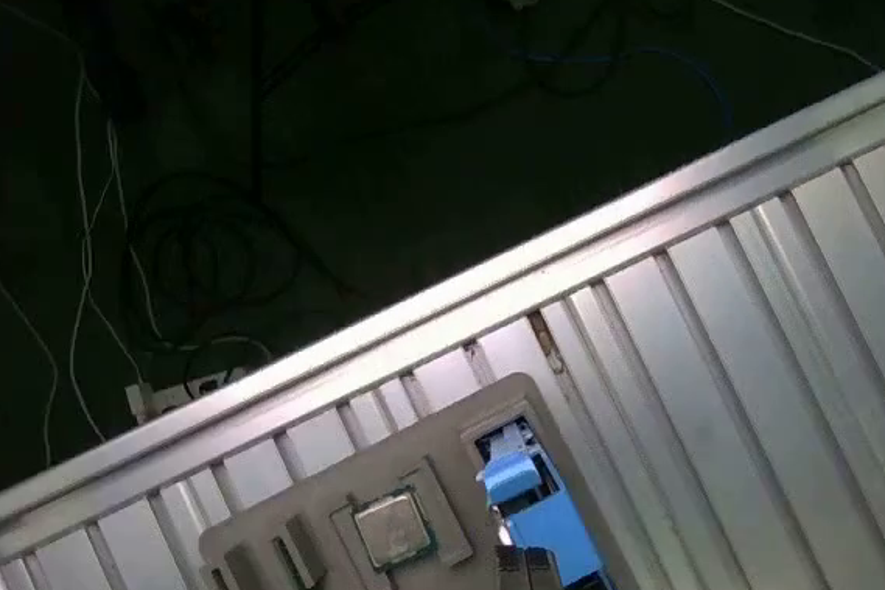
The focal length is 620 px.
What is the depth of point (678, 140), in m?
1.201
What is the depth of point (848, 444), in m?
0.345
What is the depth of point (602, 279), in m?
0.351
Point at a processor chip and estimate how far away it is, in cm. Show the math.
Location: (397, 537)
Edge pixels: (381, 498), (405, 560)
Size in pixels = sqrt((405 - 381)**2 + (560 - 498)**2) = 66 px
Actual size ~ 3.6 cm
Depth = focal length * actual size / size in pixels = 620 * 3.6 / 66 = 33.8 cm
